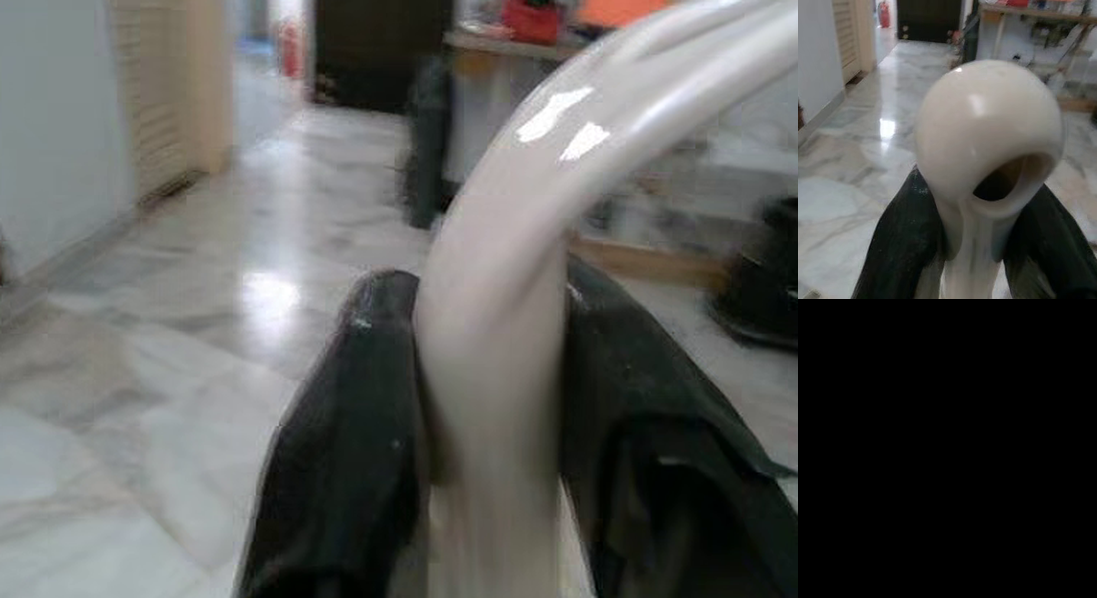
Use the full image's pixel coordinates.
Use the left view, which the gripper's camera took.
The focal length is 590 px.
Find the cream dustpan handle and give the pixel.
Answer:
[535, 208]

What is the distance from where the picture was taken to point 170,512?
3.359ft

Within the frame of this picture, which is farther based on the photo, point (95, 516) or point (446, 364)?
point (95, 516)

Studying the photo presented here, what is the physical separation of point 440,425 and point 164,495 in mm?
1118

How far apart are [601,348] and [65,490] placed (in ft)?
3.944

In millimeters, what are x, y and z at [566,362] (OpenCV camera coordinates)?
(21, 8, 72)

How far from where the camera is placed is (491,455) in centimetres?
7.4

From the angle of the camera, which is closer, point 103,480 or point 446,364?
point 446,364

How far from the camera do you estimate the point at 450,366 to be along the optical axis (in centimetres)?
6.8

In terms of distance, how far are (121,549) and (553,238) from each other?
3.582ft

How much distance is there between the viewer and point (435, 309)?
68mm

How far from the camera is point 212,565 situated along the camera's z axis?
946mm

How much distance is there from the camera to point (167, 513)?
3.349 ft

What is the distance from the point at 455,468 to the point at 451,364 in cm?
1.7

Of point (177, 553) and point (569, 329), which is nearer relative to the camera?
point (569, 329)

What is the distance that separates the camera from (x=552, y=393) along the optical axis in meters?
0.072

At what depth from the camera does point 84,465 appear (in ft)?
3.605

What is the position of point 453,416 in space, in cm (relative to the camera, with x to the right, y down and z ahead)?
(0.7, 1.5, 7.2)
